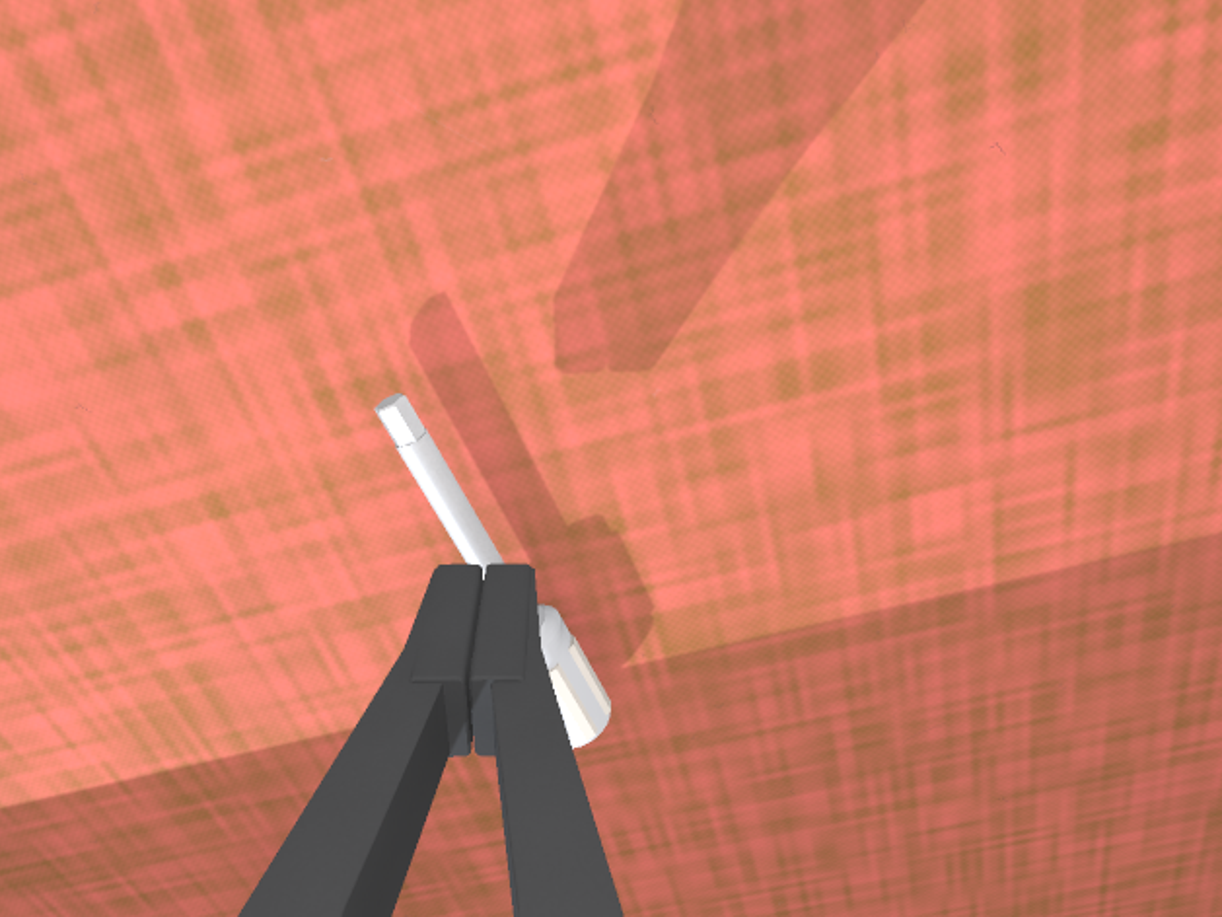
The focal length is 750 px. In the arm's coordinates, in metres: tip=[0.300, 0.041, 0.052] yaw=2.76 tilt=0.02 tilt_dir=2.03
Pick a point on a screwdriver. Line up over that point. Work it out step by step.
Screwdriver: at (475, 546)
Going straight down, the gripper lands at: (495, 518)
Gap right in the picture: about -0.004 m
Gap up in the picture: about 0.002 m
Picture right, in the arm's axes = (cos(yaw), sin(yaw)) = (cos(2.76), sin(2.76)) = (-0.928, 0.372)
Picture up, in the arm's axes = (-sin(yaw), cos(yaw)) = (-0.372, -0.928)
Move = gap right * picture right + gap up * picture up = -0.004 * (-0.928, 0.372) + 0.002 * (-0.372, -0.928) = (0.003, -0.003) m
New position = tip + move = (0.300, 0.041) + (0.003, -0.003) = (0.303, 0.038) m
Length of the move = sqrt(0.003^2 + (-0.003)^2) = 0.004 m
Lined up to begin with (within 0.02 m)? 0.004 < 0.02, so yes
